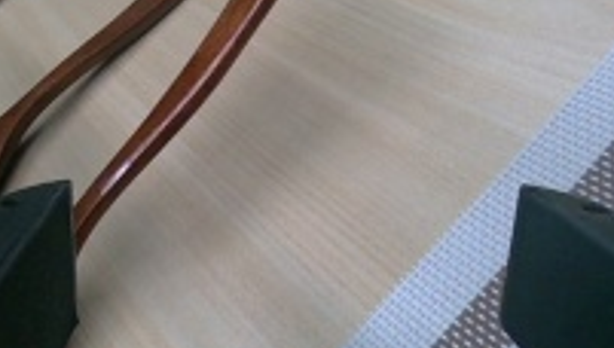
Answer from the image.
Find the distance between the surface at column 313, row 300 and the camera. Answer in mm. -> 154 mm
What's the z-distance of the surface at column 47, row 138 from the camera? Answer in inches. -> 8.8 in
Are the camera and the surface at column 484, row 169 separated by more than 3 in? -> Yes
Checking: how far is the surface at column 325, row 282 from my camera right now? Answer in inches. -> 6.1 in
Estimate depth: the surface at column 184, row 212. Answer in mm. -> 182 mm
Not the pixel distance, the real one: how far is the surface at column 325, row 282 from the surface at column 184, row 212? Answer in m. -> 0.049 m
